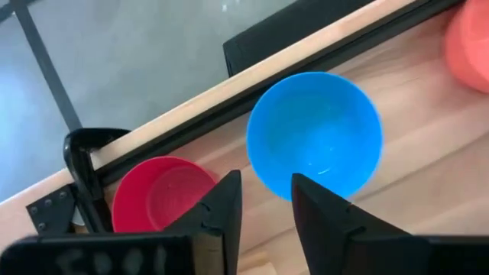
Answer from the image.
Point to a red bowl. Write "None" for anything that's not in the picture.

(165, 190)

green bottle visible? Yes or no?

No

